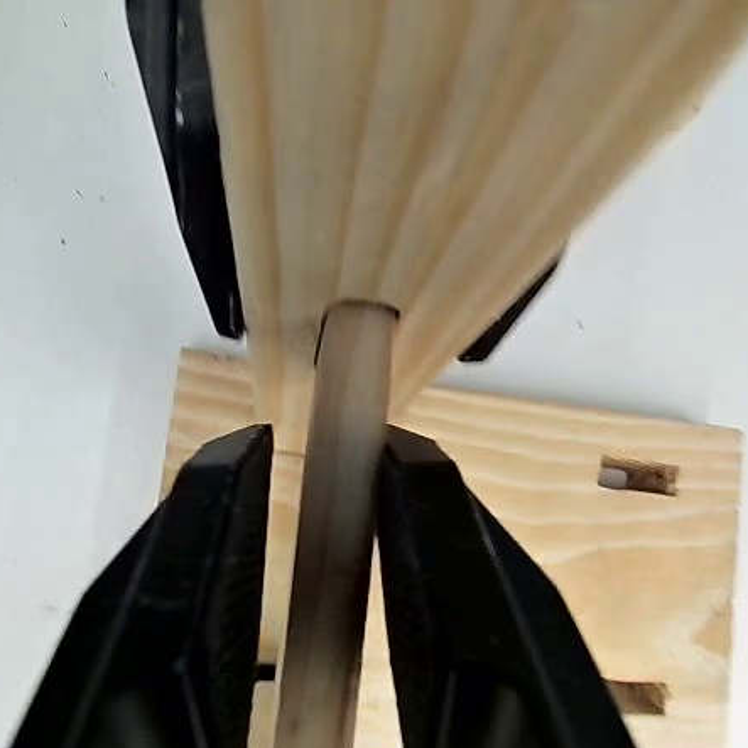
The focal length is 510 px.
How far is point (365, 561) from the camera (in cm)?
8.6
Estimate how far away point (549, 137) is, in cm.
6.1
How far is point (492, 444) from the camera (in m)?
0.187
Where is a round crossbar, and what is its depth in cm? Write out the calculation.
Pixel: (326, 576)
Edge pixels: (296, 553), (368, 561)
Size in pixels = sqrt((368 - 296)^2 + (561 - 553)^2) = 72 px
Actual size ≈ 1.2 cm
Distance from the camera = focal length * actual size / size in pixels = 510 * 1.2 / 72 = 8.5 cm
